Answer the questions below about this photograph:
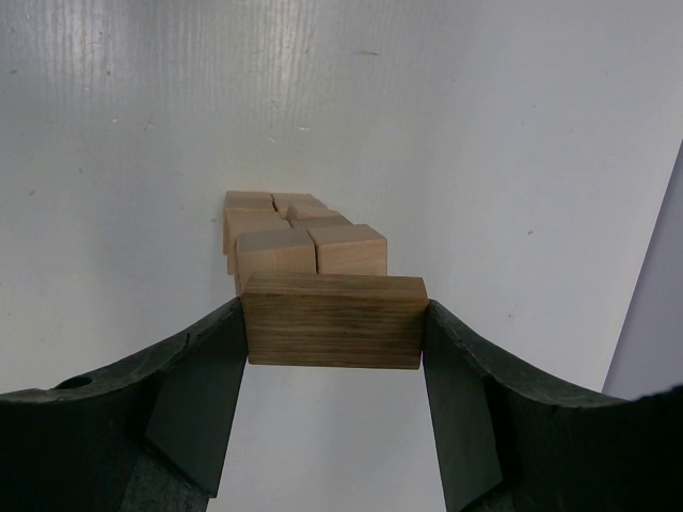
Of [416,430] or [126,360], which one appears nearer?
[126,360]

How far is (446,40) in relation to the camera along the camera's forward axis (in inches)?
12.06

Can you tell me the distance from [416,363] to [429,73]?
243 millimetres

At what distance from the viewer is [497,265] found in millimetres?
375

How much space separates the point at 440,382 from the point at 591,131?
1.123ft

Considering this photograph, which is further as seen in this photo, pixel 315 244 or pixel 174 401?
pixel 315 244

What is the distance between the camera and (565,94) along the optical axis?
0.345 metres

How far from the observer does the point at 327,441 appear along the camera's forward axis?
382 millimetres

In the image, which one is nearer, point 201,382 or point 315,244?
point 201,382

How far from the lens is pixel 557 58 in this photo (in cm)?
33.4

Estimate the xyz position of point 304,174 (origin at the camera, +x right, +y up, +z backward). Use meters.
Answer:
(-0.033, 0.058, -0.307)

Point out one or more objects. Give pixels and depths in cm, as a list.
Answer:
- top block (333,307): 13.3 cm

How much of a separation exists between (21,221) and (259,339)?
228mm

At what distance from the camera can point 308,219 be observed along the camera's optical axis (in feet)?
0.730

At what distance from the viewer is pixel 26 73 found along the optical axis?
24.6 centimetres

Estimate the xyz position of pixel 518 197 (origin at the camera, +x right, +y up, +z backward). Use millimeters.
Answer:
(145, 48, -361)

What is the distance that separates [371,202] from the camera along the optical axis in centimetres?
32.8

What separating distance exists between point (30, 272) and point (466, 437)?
0.306 m
